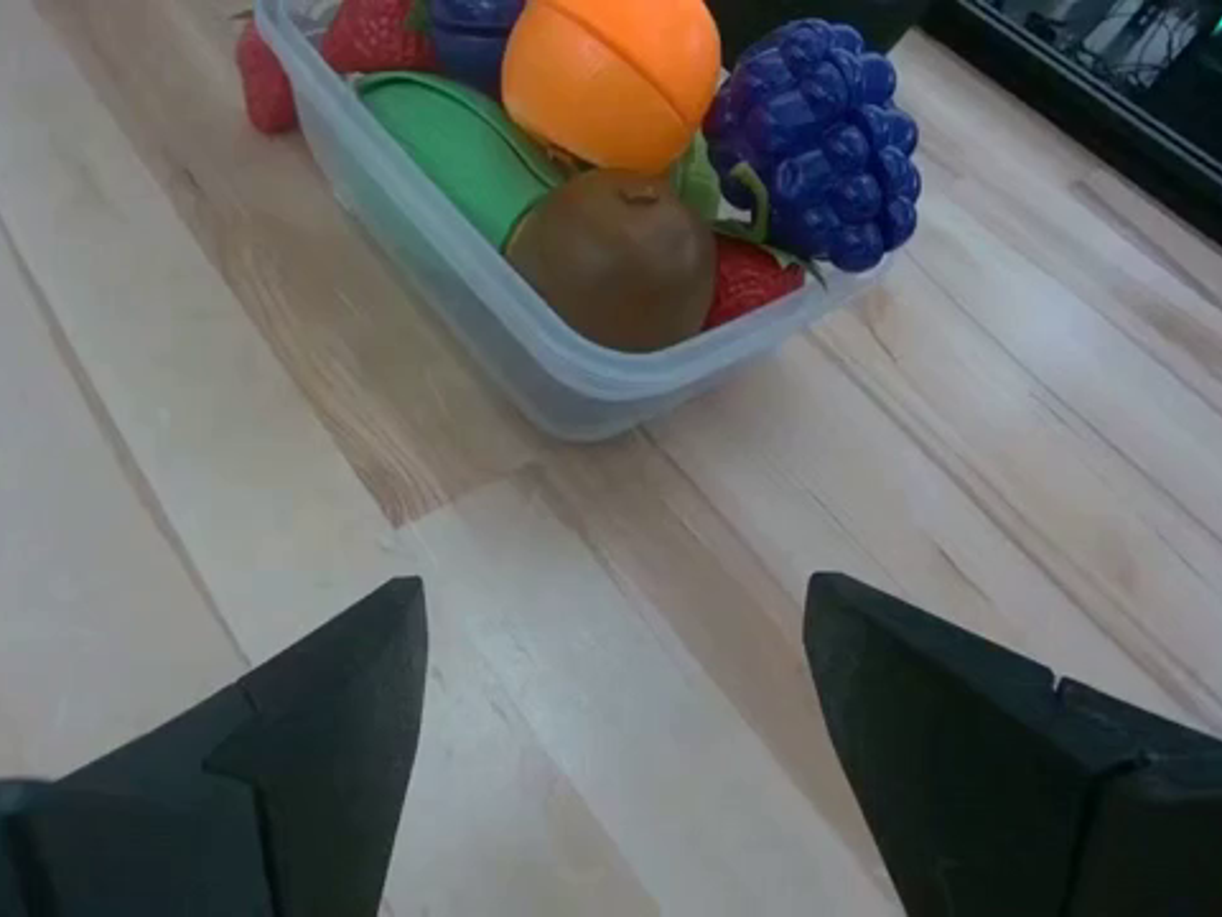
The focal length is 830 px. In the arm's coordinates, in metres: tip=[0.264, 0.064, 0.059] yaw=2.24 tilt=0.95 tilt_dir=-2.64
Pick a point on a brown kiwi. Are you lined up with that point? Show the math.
Brown kiwi: pixel (612, 261)
Going straight down, the gripper lands at: (498, 757)
Gap right in the image ≈ 0.012 m
Gap up in the image ≈ 0.094 m
Image right, in the arm's axes = (cos(yaw), sin(yaw)) = (cos(2.24), sin(2.24)) = (-0.620, 0.784)
Image up, in the arm's axes = (-sin(yaw), cos(yaw)) = (-0.784, -0.620)
Move = gap right · image right + gap up · image up = 0.012 · (-0.620, 0.784) + 0.094 · (-0.784, -0.620) = (-0.081, -0.049) m
New position = tip + move = (0.264, 0.064) + (-0.081, -0.049) = (0.183, 0.015) m
Length of the move = √((-0.081)² + (-0.049)²) = 0.095 m
Lined up (within 0.02 m)? 0.095 ≥ 0.02, so no
